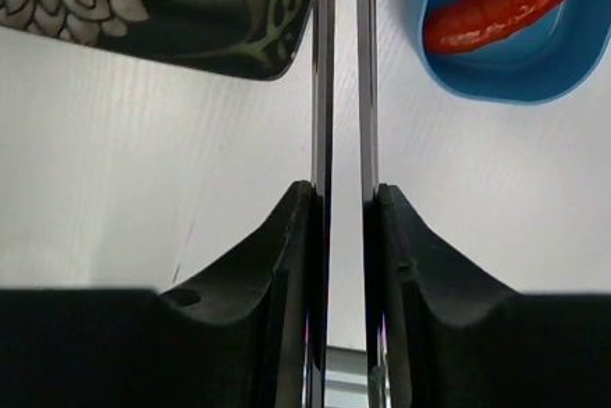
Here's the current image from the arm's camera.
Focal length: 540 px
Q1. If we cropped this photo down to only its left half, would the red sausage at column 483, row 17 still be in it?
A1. No.

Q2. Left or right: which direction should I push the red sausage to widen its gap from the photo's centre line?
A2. Right.

